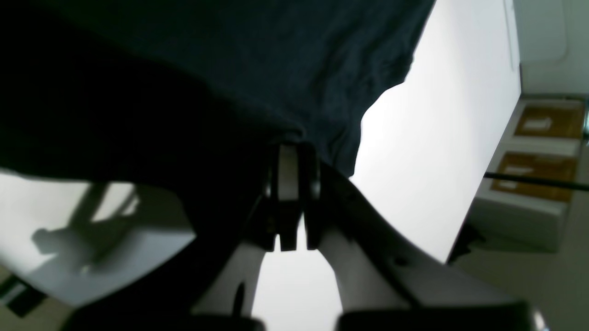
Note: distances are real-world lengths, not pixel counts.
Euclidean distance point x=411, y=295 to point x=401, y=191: 0.32 metres.
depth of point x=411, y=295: 0.05 metres.
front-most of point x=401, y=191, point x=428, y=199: Point x=401, y=191.
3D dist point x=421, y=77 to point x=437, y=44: 0.06 metres.
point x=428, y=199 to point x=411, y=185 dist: 0.07 metres.
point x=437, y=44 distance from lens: 0.35 metres.
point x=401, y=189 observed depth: 0.35 metres.
